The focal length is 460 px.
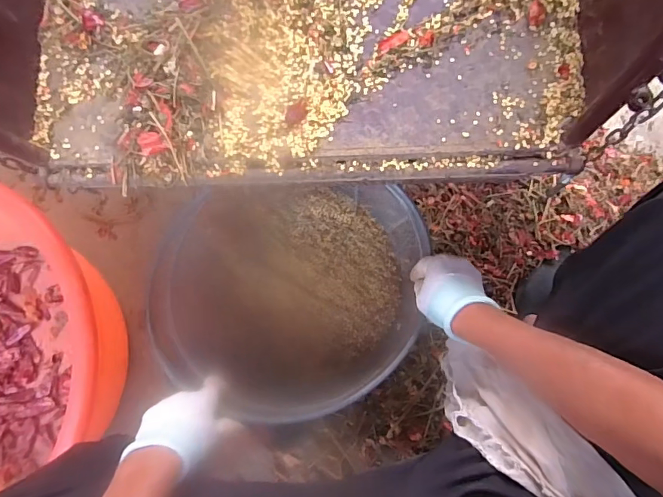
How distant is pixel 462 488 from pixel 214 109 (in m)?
0.43

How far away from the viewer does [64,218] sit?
36.08 inches

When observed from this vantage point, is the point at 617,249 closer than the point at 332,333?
Yes

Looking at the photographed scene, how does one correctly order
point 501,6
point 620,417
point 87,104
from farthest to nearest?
point 87,104
point 501,6
point 620,417

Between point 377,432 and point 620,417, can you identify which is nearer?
point 620,417

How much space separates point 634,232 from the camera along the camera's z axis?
384mm

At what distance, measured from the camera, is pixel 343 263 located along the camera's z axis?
755mm

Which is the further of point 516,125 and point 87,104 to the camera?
point 87,104

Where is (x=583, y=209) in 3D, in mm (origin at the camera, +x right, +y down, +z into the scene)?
(423, -64, 754)

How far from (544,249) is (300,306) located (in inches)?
16.26

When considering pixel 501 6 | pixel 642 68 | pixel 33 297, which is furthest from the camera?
pixel 33 297

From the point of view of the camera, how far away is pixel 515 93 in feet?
1.42

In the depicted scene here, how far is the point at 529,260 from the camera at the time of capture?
2.476ft

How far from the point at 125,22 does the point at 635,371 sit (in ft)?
1.88

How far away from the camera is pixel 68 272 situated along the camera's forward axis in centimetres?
67.5

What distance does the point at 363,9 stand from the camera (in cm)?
46.5

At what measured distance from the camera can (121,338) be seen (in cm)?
86.9

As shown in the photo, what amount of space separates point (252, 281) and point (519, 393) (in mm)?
477

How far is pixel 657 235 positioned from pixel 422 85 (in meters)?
0.25

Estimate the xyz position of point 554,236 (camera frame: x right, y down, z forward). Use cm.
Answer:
(36.9, -2.0, 74.7)

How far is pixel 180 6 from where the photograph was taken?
0.47 meters

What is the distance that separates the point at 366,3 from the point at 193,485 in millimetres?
535

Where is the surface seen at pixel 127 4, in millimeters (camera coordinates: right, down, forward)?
(-212, -256, 501)
